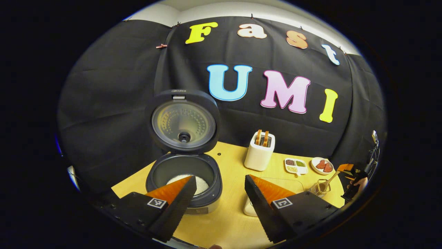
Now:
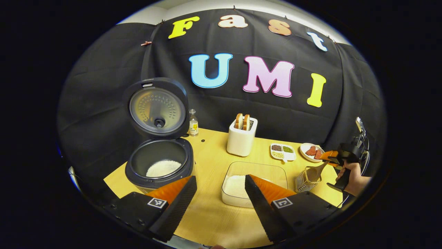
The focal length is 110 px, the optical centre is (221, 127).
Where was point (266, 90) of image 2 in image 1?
[282, 106]
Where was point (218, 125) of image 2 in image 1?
[231, 137]
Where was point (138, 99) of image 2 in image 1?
[163, 111]
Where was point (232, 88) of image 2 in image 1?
[250, 101]
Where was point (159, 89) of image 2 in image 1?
[190, 103]
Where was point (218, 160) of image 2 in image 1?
[236, 174]
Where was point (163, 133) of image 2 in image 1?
[187, 148]
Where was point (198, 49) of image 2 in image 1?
[216, 59]
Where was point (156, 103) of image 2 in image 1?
[184, 117]
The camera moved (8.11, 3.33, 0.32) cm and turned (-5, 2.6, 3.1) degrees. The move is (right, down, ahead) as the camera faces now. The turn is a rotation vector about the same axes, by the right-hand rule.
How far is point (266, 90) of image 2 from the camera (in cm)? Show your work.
Match in image 1: (282, 106)
Lens distortion: too large to triangulate
Estimated depth ≈ 65.0 cm
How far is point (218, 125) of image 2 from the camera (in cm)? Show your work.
Match in image 1: (231, 137)
Lens distortion: small
Corrected for the turn = (231, 137) rotated by (5, -2.6, -3.1) degrees = (226, 127)
Disparity in x = 226 - 218 = 8 px, too small to triangulate
Estimated depth ≈ 83.0 cm
